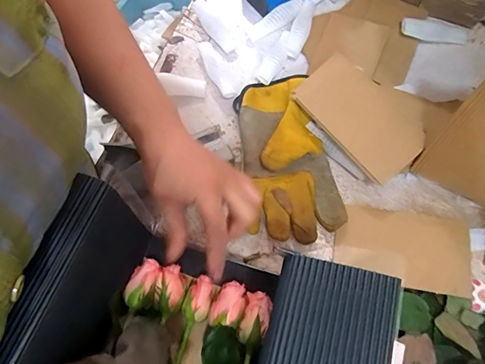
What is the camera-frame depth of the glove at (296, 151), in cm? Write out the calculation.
Edges: (261, 84), (310, 244)
True span parallel to the image plane ≈ 19.2 cm
Span in pixels = sqrt((310 - 261)^2 + (244 - 84)^2) = 167 px
Focal length ≈ 370 px
Depth = focal length * true span / span in pixels = 370 * 19.2 / 167 = 42.5 cm
